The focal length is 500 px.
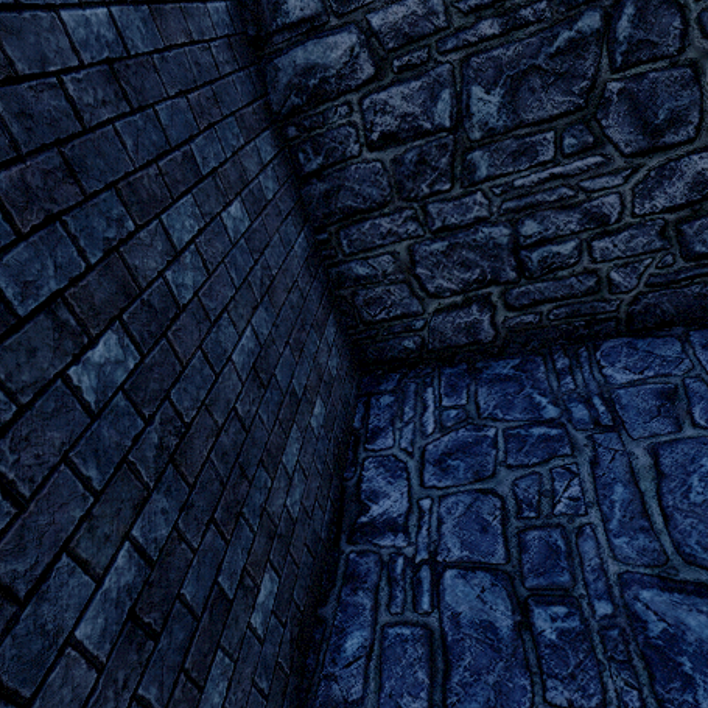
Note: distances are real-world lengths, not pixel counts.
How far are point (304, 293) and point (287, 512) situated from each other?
1.71m

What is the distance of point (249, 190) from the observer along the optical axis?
3199mm

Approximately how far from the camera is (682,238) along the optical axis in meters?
4.11

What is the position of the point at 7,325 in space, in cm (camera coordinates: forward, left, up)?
(134, 99, 8)

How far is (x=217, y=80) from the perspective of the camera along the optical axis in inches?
119

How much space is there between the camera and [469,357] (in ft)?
16.0

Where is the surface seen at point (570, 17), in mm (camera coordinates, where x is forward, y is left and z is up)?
(3486, -1306, 2043)

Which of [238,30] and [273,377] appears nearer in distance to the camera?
[273,377]

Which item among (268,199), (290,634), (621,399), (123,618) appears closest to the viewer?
(123,618)

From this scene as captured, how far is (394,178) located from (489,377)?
188 cm

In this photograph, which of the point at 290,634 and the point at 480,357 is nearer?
the point at 290,634

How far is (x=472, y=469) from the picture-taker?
3.71 metres

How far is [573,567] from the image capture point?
287 cm

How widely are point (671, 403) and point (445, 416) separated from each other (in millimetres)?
1574

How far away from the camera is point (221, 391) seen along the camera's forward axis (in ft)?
7.89

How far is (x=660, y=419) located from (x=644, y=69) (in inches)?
89.4

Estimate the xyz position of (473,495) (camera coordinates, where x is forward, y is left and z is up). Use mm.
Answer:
(3497, -825, -1008)

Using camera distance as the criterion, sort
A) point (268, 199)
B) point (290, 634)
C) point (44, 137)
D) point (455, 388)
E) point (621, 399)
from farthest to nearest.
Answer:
1. point (455, 388)
2. point (621, 399)
3. point (268, 199)
4. point (290, 634)
5. point (44, 137)

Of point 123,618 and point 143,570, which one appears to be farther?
point 143,570

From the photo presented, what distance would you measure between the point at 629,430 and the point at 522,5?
283 centimetres

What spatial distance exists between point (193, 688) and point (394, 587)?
1.55 metres

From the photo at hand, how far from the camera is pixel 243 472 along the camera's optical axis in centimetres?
246

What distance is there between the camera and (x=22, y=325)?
1.39 metres
